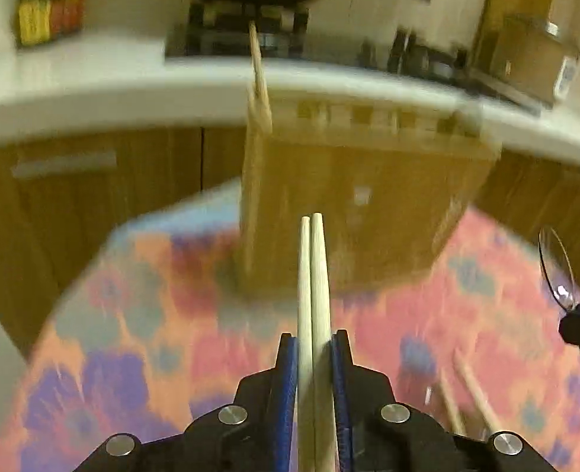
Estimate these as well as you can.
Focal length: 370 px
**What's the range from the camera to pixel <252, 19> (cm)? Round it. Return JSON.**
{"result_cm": 59}

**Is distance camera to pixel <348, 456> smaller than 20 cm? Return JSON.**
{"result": true}

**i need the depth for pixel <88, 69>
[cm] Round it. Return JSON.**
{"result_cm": 37}

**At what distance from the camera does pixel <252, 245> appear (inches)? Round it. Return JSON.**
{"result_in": 10}

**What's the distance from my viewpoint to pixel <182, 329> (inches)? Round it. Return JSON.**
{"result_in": 10}

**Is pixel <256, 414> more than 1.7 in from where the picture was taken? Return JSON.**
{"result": true}

